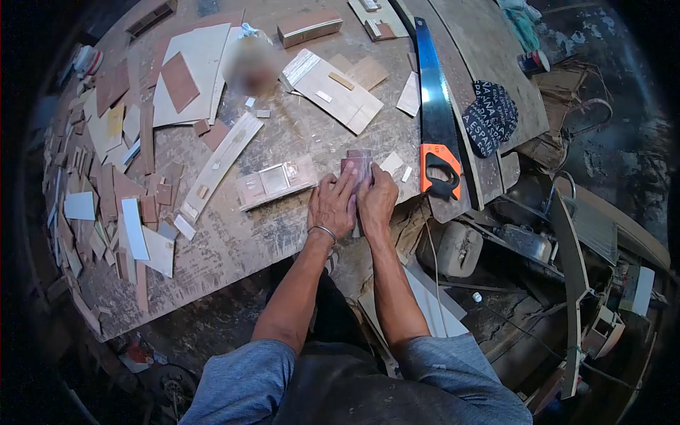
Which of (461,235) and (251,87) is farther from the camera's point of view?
(461,235)

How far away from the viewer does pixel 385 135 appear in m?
0.489

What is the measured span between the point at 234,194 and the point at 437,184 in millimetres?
482

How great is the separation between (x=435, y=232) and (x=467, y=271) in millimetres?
301

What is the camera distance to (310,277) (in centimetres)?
35.8

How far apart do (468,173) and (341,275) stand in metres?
0.998

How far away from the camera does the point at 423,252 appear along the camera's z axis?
1256mm

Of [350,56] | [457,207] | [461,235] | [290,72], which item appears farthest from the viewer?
[461,235]

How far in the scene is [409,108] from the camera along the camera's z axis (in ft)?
1.571

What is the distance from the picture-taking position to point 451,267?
1063 millimetres

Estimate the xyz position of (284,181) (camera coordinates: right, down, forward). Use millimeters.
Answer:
(-139, -79, 431)

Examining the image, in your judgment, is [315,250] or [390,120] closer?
[315,250]

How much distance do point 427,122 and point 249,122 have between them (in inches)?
16.49

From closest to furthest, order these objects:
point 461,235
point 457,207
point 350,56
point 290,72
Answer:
point 290,72 → point 350,56 → point 457,207 → point 461,235

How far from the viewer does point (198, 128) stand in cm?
36.1

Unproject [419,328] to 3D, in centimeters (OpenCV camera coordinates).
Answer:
(11.9, 19.2, 33.9)

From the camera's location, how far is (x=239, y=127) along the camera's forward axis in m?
0.391

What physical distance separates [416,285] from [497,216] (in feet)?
2.142

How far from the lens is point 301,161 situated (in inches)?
17.72

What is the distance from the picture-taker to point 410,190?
53.2 cm

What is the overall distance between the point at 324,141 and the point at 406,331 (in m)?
0.420

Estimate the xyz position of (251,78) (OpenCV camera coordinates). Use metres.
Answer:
(-0.230, -0.321, 0.379)
